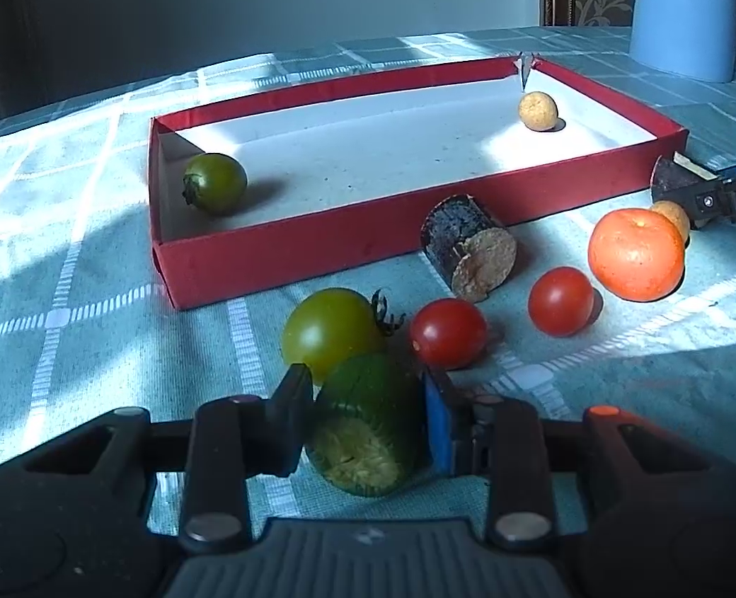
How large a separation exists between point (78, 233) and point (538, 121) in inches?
12.57

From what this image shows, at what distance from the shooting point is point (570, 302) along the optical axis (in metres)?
0.189

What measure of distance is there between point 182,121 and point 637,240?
0.304 meters

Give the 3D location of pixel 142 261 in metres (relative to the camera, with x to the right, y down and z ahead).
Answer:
(-0.115, -0.018, 0.253)

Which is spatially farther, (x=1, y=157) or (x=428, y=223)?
(x=1, y=157)

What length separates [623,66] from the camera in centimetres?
53.9

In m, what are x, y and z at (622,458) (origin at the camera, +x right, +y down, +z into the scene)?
(0.041, 0.027, 0.076)

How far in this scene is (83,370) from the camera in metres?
0.195

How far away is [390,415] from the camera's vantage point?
133 millimetres

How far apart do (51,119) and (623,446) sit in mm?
612

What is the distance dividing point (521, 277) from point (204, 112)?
253mm

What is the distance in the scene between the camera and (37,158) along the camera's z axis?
0.390 meters

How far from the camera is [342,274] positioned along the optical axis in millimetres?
239

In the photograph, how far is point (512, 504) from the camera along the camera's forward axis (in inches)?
2.71

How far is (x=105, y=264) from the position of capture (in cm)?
25.5

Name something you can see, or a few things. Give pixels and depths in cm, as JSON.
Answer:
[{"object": "green tomato", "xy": [331, 330], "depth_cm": 17.1}, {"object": "orange fruit", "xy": [635, 253], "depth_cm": 19.9}]

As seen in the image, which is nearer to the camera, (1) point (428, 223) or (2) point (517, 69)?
(1) point (428, 223)

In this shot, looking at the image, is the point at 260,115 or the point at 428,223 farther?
the point at 260,115
